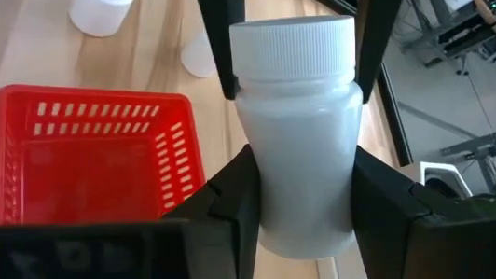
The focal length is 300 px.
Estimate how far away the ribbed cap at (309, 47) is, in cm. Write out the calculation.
Actual size ≈ 3.1 cm
Endpoints: (232, 53), (354, 44)
Size in pixels = √((354 - 232)² + (53 - 44)²) = 122 px
Distance from the camera = focal length × actual size / size in pixels = 300 × 3.1 / 122 = 7.6 cm
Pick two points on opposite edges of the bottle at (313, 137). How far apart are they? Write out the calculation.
Actual size ≈ 3.0 cm
Endpoints: (249, 143), (357, 133)
Size in pixels = √((357 - 249)² + (143 - 133)²) = 108 px
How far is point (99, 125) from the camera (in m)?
0.223
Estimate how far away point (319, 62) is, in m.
0.072
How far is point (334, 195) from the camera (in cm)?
8.6
